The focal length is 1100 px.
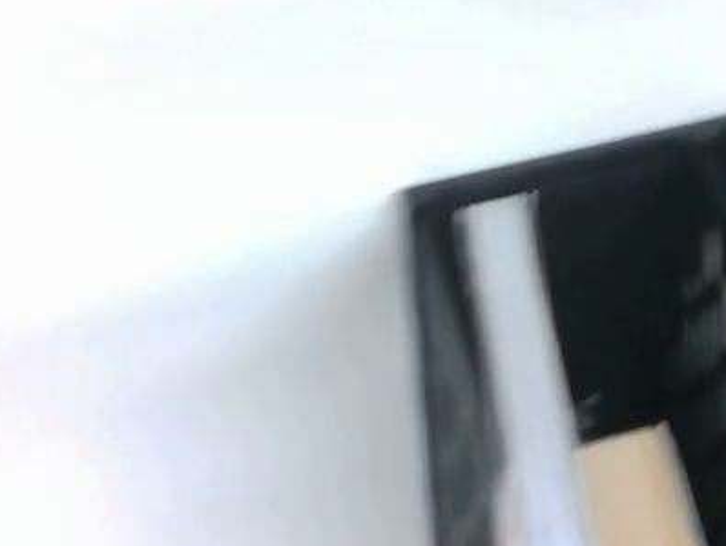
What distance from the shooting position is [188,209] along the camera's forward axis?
29.7 cm

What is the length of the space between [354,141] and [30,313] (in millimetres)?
105

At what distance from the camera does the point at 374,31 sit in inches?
10.41

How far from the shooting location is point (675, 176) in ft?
1.001

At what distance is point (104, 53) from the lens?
0.254 m

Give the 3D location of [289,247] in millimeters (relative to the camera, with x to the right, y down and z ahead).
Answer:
(-21, -7, 318)

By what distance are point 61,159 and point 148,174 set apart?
0.85 inches

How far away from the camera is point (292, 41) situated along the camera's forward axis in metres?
0.262

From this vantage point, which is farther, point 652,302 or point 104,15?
point 652,302

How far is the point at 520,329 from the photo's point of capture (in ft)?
0.901

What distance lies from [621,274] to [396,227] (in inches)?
2.90

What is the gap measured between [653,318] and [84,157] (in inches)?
7.30

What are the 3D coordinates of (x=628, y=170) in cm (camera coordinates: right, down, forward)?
(7.4, -2.8, 30.3)

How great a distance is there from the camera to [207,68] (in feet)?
0.863

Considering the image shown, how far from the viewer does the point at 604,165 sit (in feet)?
0.986

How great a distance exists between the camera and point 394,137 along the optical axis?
0.293m

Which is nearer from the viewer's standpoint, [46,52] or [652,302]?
[46,52]

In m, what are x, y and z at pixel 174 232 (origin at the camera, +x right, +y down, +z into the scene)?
(-0.051, -0.011, 0.303)

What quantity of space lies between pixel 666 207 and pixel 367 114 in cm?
9.5

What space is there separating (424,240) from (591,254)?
59 millimetres
